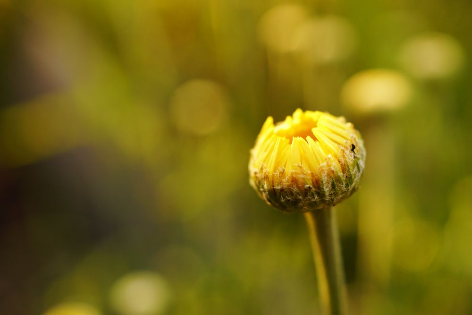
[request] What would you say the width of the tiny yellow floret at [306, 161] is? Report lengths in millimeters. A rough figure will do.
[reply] 12 mm
